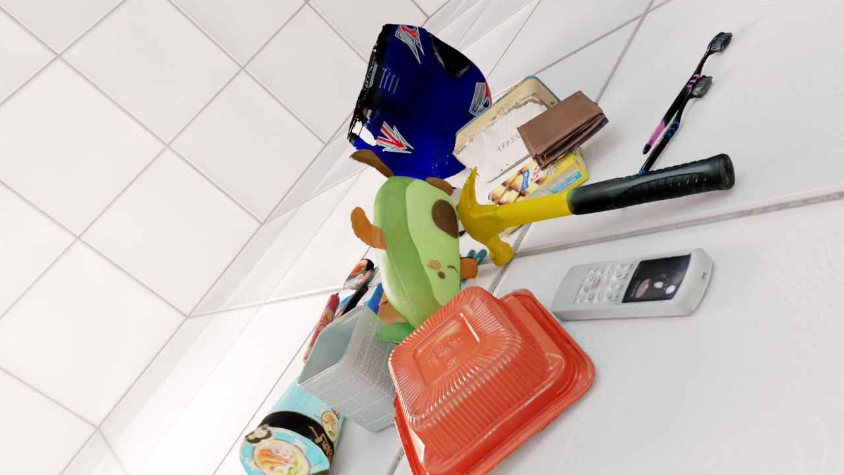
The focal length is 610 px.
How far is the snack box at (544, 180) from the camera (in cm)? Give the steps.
Edges: (487, 194), (586, 168)
Real span: about 13.3 cm
Span in pixels = sqrt((586 - 487)^2 + (194 - 168)^2) = 102 px
Distance from the camera = focal length * real span / span in pixels = 610 * 13.3 / 102 = 79.5 cm
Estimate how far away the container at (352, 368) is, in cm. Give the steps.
Edges: (363, 305), (364, 428)
Real span: about 14.0 cm
Span in pixels = sqrt((364 - 363)^2 + (428 - 305)^2) = 123 px
Distance from the camera = focal length * real span / span in pixels = 610 * 14.0 / 123 = 69.4 cm
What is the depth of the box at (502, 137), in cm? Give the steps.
Edges: (465, 166), (554, 94)
Real span: about 17.5 cm
Span in pixels = sqrt((554 - 465)^2 + (166 - 94)^2) = 114 px
Distance from the camera = focal length * real span / span in pixels = 610 * 17.5 / 114 = 93.6 cm
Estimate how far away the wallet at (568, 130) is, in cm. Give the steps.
Edges: (527, 150), (598, 106)
Real span: about 10.8 cm
Span in pixels = sqrt((598 - 527)^2 + (150 - 106)^2) = 84 px
Distance from the camera = focal length * real span / span in pixels = 610 * 10.8 / 84 = 78.4 cm
